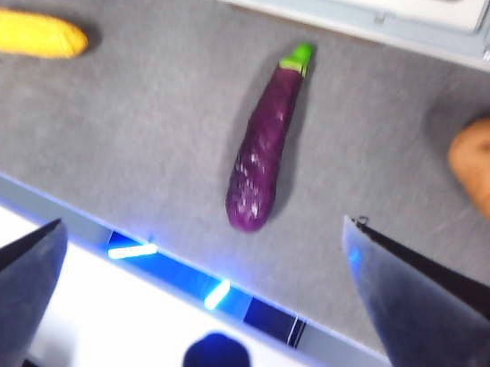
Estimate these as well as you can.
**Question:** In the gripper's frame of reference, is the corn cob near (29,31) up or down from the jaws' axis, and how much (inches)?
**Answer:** In the wrist camera image, the vertical offset of the corn cob near (29,31) from the gripper's pointing line is 1.5 inches up.

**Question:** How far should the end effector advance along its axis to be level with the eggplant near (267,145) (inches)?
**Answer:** In the pointing direction, the distance still to close between the jaws and the eggplant near (267,145) is 7.6 inches.

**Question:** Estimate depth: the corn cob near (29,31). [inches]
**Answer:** The corn cob near (29,31) has a depth from the camera of 15.6 inches.

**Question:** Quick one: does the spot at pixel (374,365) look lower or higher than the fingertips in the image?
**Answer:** The spot at pixel (374,365) is lower in the image.

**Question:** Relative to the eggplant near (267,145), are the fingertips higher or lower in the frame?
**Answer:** The fingertips are lower in the frame.

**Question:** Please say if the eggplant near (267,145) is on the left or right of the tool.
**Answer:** In this image, the eggplant near (267,145) sits on the gripper's right.

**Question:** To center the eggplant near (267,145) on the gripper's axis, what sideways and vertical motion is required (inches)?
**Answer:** The sideways and vertical offset from the gripper's axis to the eggplant near (267,145) is 1.9 inches to the right and 1.7 inches down.

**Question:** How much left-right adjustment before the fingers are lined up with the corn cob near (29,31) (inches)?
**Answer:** Seen from the wrist camera, the corn cob near (29,31) is offset from the fingertips by 7.0 inches to the left.

